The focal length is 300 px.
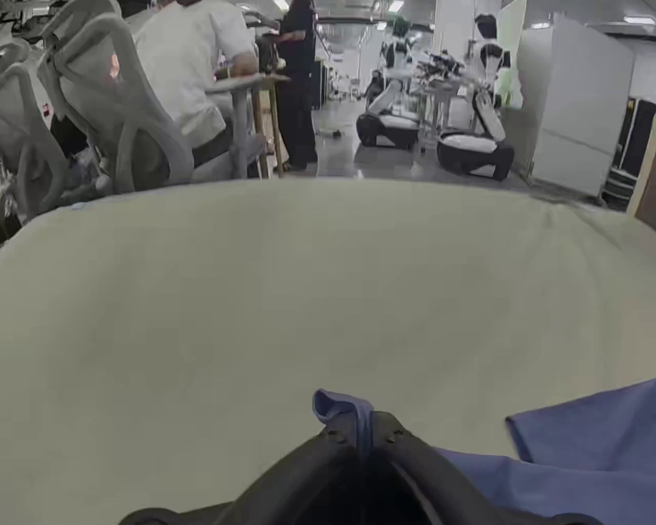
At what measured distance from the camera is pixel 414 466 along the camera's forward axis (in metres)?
0.07

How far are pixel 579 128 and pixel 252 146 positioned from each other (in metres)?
2.90

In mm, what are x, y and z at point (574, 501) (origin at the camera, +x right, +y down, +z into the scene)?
(159, 156, 101)

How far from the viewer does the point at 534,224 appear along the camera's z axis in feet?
1.61

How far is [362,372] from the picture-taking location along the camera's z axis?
232mm

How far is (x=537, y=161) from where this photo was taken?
226.0 centimetres

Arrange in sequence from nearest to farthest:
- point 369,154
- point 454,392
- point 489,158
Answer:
point 454,392 → point 489,158 → point 369,154

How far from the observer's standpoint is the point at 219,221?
1.575 feet

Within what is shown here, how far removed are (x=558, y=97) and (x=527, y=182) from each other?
36.12 inches

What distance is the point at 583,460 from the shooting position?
0.436ft

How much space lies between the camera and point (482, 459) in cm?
14.8

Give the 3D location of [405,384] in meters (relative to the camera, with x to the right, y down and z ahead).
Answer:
(0.062, 0.099, 0.220)

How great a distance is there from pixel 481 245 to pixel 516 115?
321.7 cm

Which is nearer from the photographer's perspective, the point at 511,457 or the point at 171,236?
the point at 511,457

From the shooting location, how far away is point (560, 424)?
0.17 meters

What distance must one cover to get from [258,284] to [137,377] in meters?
0.17

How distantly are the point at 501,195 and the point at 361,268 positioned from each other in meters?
0.49

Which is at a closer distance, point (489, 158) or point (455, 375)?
point (455, 375)

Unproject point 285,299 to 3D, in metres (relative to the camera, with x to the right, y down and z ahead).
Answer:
(-0.045, 0.039, 0.313)

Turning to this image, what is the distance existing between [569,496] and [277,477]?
20.0 centimetres

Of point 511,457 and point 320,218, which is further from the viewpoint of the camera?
point 320,218

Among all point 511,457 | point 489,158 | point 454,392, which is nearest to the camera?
point 511,457

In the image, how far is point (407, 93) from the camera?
3.11 meters
